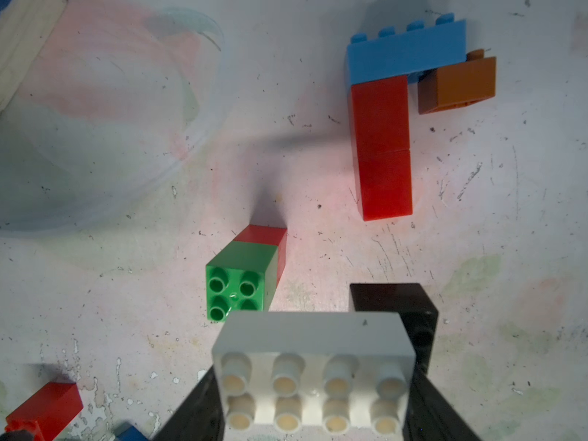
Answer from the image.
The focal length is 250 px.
Length of the straight line joining the point at column 171, row 261 and the point at column 51, row 391?
Options: 19.8 cm | 10.0 cm
Answer: 19.8 cm
which of the point at column 455, row 139 and the point at column 171, row 261 does the camera see from farther away
Options: the point at column 455, row 139 | the point at column 171, row 261
Answer: the point at column 171, row 261
the point at column 70, row 118 further than 30 cm from cam
Options: No | Yes
Answer: No
Which one is more in the foreground, the point at column 51, row 391 or the point at column 221, row 226?
Options: the point at column 221, row 226 | the point at column 51, row 391
Answer: the point at column 221, row 226
How far does the camera sit from the point at column 37, row 74?
Options: 37.7 cm | 20.6 cm
Answer: 20.6 cm
depth of the point at column 508, row 16
Options: 8.7 cm | 15.6 cm | 2.8 cm | 4.9 cm
Answer: 15.6 cm
